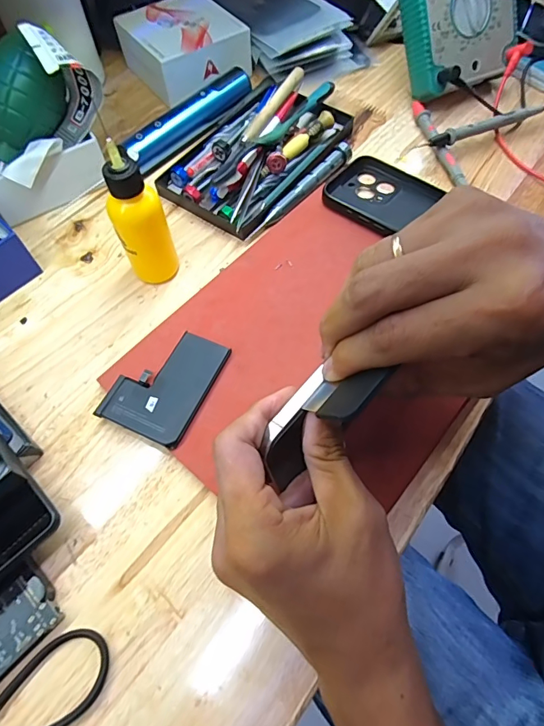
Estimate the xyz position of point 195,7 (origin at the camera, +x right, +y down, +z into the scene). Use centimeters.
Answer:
(-7.9, -36.7, 45.0)

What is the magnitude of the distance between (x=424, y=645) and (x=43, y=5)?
615mm

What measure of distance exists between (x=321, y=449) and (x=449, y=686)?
0.245 meters

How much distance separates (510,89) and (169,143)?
14.13 inches

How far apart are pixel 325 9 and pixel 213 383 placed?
1.353 feet

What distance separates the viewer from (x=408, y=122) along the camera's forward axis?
426mm

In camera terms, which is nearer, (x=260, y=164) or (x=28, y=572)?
(x=28, y=572)

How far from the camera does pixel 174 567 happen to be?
243 mm

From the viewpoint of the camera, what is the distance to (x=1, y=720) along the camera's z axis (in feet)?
0.701

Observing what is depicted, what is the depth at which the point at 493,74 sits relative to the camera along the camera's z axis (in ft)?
1.400

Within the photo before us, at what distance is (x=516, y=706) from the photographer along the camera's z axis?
0.316 meters

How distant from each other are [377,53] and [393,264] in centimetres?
45.3

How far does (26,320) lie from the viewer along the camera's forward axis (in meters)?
0.327

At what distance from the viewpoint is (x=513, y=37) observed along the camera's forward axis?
41.4cm

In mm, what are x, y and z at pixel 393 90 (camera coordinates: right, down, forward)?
(126, -282, 447)

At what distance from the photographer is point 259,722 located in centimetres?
21.0

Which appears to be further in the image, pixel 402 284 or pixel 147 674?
pixel 147 674

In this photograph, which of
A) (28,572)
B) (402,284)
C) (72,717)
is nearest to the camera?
(402,284)

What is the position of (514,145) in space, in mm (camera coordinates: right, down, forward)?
(229, -205, 407)

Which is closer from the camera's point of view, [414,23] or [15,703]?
[15,703]

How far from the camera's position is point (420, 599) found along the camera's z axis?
0.343 metres

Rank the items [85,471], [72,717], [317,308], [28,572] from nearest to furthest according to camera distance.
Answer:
[72,717] → [28,572] → [85,471] → [317,308]

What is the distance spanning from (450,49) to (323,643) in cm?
48.3
